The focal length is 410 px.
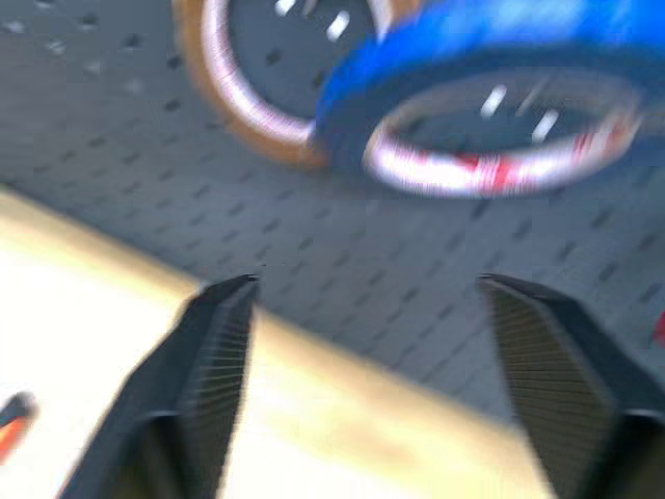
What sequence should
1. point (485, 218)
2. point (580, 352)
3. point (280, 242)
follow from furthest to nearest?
point (280, 242) → point (485, 218) → point (580, 352)

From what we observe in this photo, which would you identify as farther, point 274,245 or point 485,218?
point 274,245

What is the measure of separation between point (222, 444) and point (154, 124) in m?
0.189

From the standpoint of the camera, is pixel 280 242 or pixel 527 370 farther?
pixel 280 242

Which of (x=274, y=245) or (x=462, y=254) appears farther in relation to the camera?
(x=274, y=245)

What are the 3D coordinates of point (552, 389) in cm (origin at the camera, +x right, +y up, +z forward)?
(3.9, -2.4, 7.0)

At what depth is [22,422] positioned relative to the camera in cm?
21.7

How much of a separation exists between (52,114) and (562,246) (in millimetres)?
283

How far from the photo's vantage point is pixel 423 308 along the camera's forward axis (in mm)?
249

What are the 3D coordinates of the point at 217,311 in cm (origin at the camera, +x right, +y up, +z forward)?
(-2.0, -1.2, 7.7)

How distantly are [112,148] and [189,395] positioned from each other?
0.724ft

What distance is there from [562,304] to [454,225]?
13.1cm

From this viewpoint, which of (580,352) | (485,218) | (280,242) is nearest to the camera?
(580,352)

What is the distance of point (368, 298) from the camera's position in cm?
25.5

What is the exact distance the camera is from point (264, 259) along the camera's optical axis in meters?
0.259

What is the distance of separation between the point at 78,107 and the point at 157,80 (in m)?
0.062

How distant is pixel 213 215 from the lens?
0.248m

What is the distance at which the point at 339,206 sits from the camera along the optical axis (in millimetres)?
215

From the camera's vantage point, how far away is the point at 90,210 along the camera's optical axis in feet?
0.918

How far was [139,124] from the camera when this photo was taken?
0.218 meters

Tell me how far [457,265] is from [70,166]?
0.244 meters

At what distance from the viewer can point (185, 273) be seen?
29.4 cm

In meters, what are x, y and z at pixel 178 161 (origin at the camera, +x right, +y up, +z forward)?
(-0.083, 0.049, 0.228)
